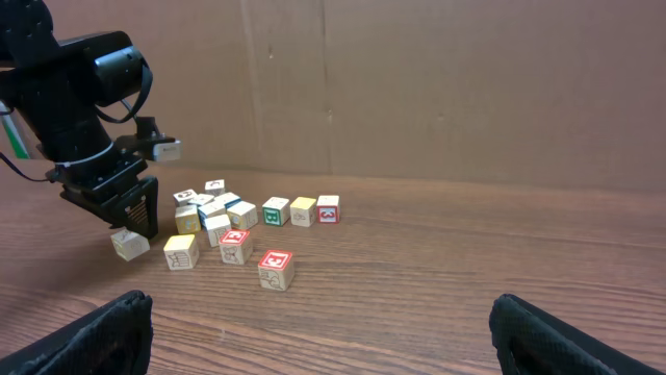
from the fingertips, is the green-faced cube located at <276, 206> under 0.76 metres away yes
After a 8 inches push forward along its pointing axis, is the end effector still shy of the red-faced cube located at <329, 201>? yes
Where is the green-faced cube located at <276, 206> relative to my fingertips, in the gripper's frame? left: 0.080 metres / down: 0.157 metres / forward: 0.357 metres
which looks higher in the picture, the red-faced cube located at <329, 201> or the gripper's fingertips the red-faced cube located at <329, 201>
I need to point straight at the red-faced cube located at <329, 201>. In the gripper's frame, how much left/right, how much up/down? left: 0.004 metres / down: 0.152 metres
